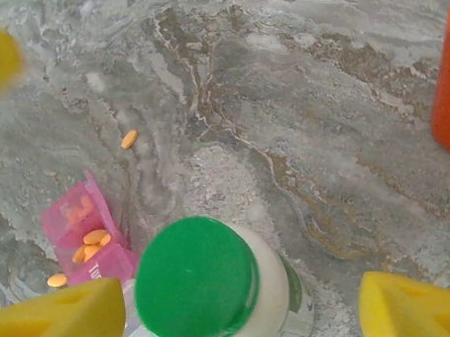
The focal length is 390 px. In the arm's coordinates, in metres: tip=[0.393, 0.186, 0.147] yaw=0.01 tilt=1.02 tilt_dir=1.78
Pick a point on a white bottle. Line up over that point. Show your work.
White bottle: pixel (217, 294)
Spot straight below the gripper: (294, 323)
Offset right in the image ~ -0.015 m
Offset up in the image ~ 0.004 m
Image right, in the arm's axes = (cos(yaw), sin(yaw)) = (cos(0.01), sin(0.01)) = (1.000, 0.010)
Image up, in the arm's axes = (-sin(yaw), cos(yaw)) = (-0.010, 1.000)
Move = offset right * image right + offset up * image up = -0.015 * (1.000, 0.010) + 0.004 * (-0.010, 1.000) = (-0.015, 0.004) m
Goal = tip + move = (0.393, 0.186) + (-0.015, 0.004) = (0.378, 0.190) m
Length of the move = sqrt((-0.015)**2 + 0.004**2) = 0.016 m
Already lined up (within 0.02 m)? 0.016 < 0.02, so yes
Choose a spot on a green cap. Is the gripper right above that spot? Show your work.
Green cap: pixel (197, 282)
Spot straight below the gripper: (294, 323)
Offset right in the image ~ -0.021 m
Offset up in the image ~ 0.007 m
Image right, in the arm's axes = (cos(yaw), sin(yaw)) = (cos(0.01), sin(0.01)) = (1.000, 0.010)
Image up, in the arm's axes = (-sin(yaw), cos(yaw)) = (-0.010, 1.000)
Move = offset right * image right + offset up * image up = -0.021 * (1.000, 0.010) + 0.007 * (-0.010, 1.000) = (-0.021, 0.007) m
Goal = tip + move = (0.393, 0.186) + (-0.021, 0.007) = (0.372, 0.193) m
Length of the move = sqrt((-0.021)**2 + 0.007**2) = 0.022 m
Lined up (within 0.02 m)? 0.022 >= 0.02, so no
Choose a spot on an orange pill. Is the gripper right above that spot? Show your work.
Orange pill: pixel (93, 238)
Spot straight below the gripper: (294, 323)
Offset right in the image ~ -0.141 m
Offset up in the image ~ 0.065 m
Image right, in the arm's axes = (cos(yaw), sin(yaw)) = (cos(0.01), sin(0.01)) = (1.000, 0.010)
Image up, in the arm's axes = (-sin(yaw), cos(yaw)) = (-0.010, 1.000)
Move = offset right * image right + offset up * image up = -0.141 * (1.000, 0.010) + 0.065 * (-0.010, 1.000) = (-0.142, 0.064) m
Goal = tip + move = (0.393, 0.186) + (-0.142, 0.064) = (0.251, 0.250) m
Length of the move = sqrt((-0.142)**2 + 0.064**2) = 0.156 m
Lined up (within 0.02 m)? 0.156 >= 0.02, so no
